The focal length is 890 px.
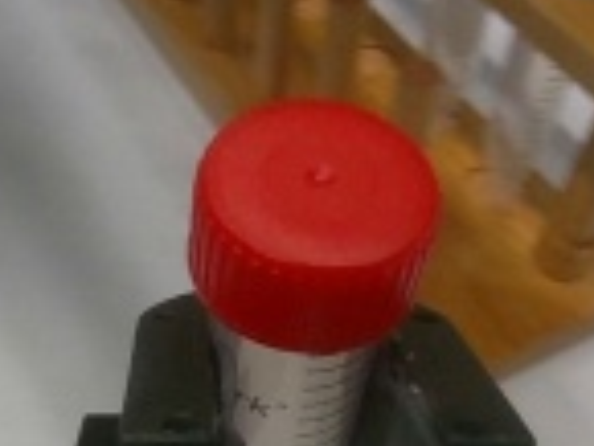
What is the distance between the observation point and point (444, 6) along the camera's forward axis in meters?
0.24

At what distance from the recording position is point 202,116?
0.954 feet

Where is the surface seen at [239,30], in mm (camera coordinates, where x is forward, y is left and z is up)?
(286, 19, 59)

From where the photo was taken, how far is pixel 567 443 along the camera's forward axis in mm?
225

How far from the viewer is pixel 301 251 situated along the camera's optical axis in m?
0.06

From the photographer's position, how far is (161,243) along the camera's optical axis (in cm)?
25.5

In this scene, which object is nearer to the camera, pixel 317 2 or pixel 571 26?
pixel 571 26

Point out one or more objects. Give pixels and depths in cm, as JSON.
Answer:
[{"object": "red cap", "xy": [317, 218], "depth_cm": 6.6}]

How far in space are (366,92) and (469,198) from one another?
48mm

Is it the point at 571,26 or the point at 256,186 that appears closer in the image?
the point at 256,186

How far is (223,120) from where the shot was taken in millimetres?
279

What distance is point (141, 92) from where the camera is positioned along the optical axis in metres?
0.30

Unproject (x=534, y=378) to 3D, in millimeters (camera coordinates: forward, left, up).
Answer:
(237, -61, -41)

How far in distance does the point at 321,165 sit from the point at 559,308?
17.9cm

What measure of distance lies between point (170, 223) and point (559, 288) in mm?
108

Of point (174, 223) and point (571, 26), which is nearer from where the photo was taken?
point (571, 26)

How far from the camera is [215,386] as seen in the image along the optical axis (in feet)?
0.27
